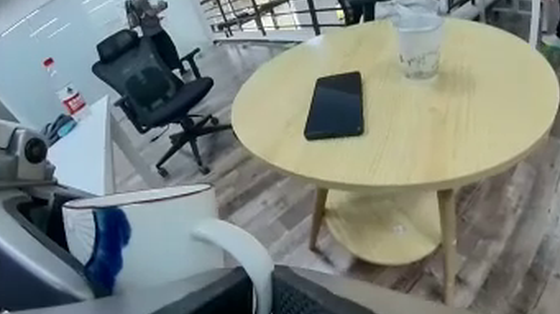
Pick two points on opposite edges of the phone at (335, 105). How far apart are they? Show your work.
True size ≈ 7.7 cm
Edges: (309, 107), (361, 104)
Apparent size = √((361 − 309)² + (107 − 104)²) = 52 px
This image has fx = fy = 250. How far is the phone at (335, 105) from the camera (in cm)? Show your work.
Depth = focal length × true size / apparent size = 250 × 7.7 / 52 = 37.0 cm
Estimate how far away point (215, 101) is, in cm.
265.7
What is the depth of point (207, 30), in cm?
534.9
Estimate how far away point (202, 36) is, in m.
5.368
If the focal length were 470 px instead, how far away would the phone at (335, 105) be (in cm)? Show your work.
Depth = focal length × true size / apparent size = 470 × 7.7 / 52 = 69.6 cm
